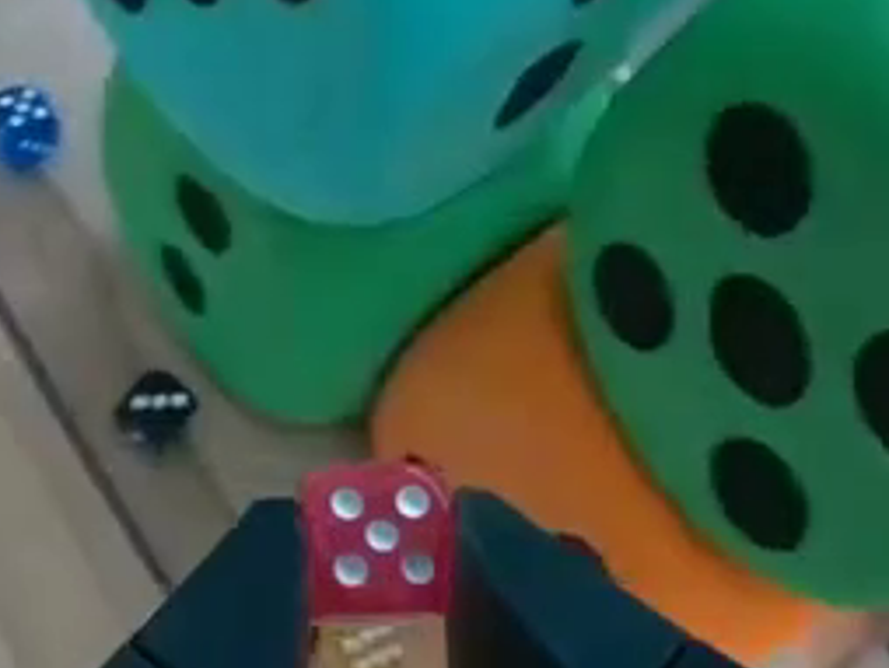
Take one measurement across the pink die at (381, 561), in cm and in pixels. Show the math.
Actual size ≈ 1.4 cm
Edges: (374, 461), (386, 618)
Size in the image = √((386 - 374)² + (618 - 461)²) = 157 px
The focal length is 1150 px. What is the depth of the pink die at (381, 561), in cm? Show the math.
Distance from the camera = focal length · actual size / size in the image = 1150 · 1.4 / 157 = 10.3 cm
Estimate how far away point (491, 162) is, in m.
0.192
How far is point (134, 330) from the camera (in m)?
0.271
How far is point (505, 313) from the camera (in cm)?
20.2
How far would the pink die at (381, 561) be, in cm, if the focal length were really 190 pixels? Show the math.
Distance from the camera = focal length · actual size / size in the image = 190 · 1.4 / 157 = 1.7 cm
